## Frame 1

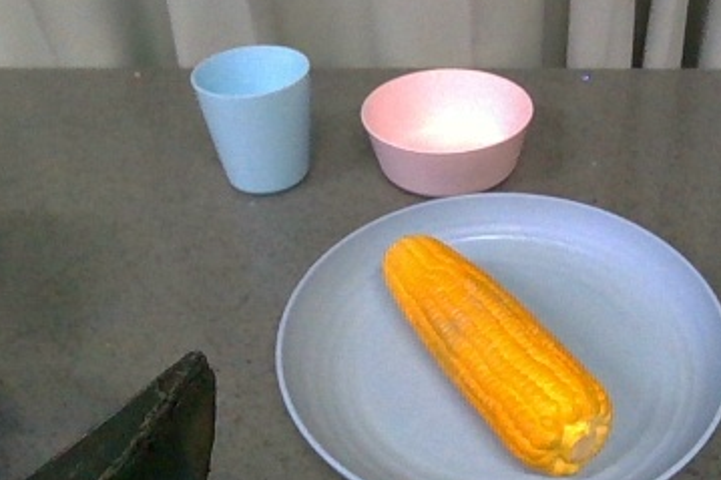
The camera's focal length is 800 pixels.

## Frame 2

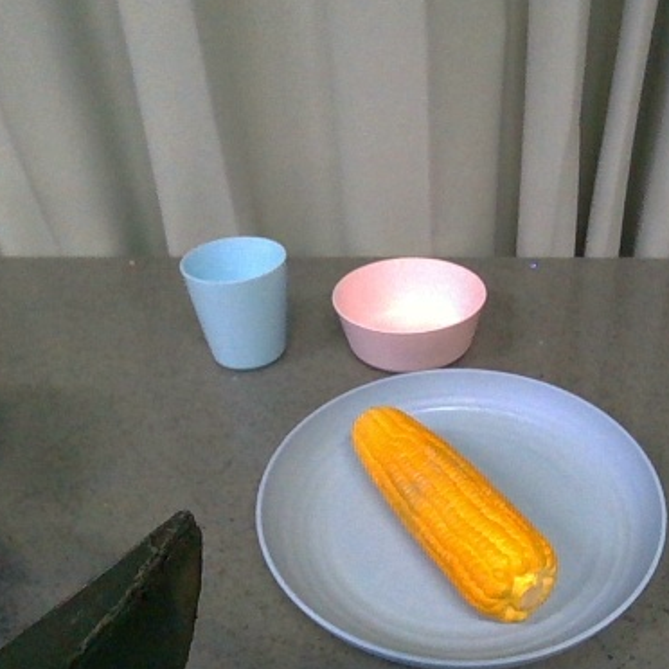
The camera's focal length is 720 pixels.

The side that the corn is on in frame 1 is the right.
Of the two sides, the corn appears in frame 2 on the right.
